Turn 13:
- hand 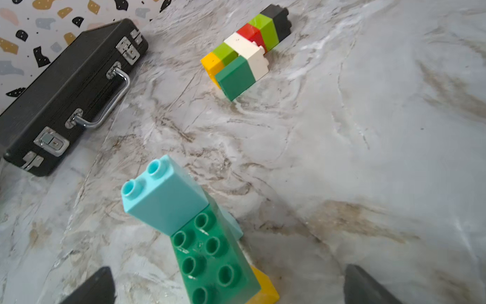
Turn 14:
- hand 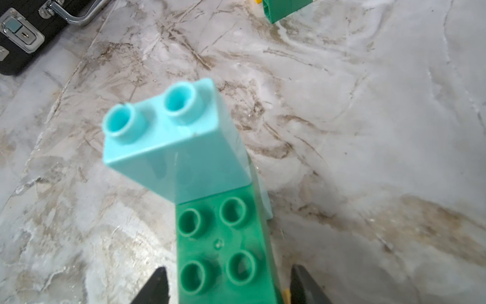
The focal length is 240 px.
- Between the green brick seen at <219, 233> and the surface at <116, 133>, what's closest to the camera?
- the surface at <116, 133>
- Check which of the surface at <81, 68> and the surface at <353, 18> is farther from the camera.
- the surface at <81, 68>
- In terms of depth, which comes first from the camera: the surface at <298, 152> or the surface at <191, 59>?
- the surface at <298, 152>
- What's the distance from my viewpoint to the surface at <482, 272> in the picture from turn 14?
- 108 mm
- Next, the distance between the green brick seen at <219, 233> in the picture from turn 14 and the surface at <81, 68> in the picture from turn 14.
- 266 mm
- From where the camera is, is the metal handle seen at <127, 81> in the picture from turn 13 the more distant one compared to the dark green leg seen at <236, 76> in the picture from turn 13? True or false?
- true
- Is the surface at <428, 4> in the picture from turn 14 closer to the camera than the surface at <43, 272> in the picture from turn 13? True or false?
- true
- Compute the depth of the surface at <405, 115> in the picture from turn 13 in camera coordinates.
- 191 mm
